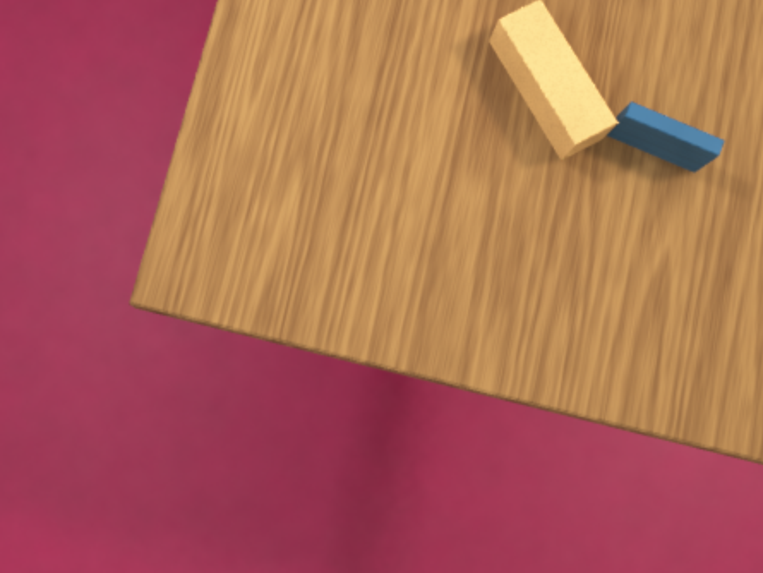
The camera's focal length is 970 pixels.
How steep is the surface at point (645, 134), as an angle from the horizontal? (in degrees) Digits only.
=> 89
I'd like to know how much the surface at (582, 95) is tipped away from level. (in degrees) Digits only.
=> 0
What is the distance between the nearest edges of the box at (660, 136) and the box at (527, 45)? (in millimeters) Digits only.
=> 5
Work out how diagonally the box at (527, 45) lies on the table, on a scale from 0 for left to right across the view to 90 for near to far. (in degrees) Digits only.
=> 62
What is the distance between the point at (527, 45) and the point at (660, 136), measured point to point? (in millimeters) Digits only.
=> 123
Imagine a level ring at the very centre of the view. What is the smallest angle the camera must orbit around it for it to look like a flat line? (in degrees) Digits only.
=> 81
